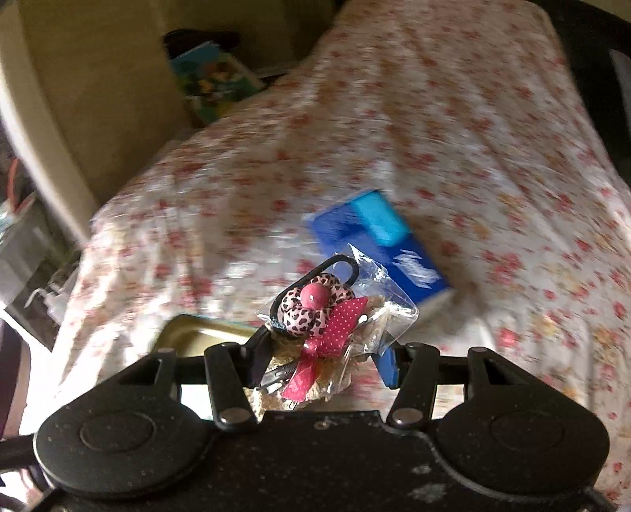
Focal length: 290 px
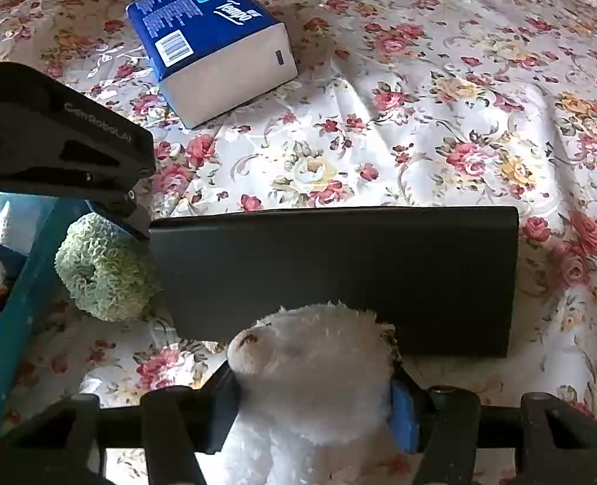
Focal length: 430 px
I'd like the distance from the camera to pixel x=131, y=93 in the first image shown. 46.7 centimetres
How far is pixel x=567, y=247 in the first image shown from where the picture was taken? 30.2 centimetres
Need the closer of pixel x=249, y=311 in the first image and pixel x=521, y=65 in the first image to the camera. pixel x=249, y=311 in the first image
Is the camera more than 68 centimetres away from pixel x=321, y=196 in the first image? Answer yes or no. no
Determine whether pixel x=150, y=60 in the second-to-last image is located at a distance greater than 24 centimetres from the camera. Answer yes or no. yes
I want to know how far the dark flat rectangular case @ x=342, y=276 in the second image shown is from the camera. 17.7 centimetres
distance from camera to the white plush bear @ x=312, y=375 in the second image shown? 11.7 centimetres
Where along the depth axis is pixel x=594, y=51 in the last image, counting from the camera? 30.3 centimetres
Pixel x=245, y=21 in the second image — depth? 28.0 centimetres
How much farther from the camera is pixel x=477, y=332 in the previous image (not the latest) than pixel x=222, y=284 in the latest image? 8.1 centimetres
